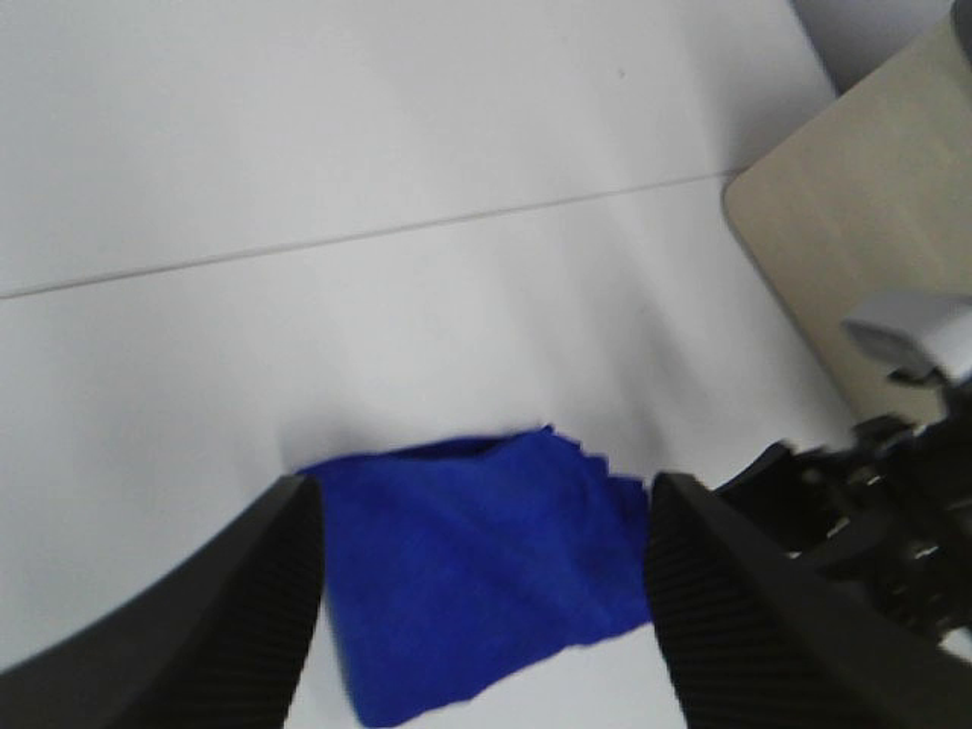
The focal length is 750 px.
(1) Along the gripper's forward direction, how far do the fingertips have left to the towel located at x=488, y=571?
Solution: 18.1 centimetres
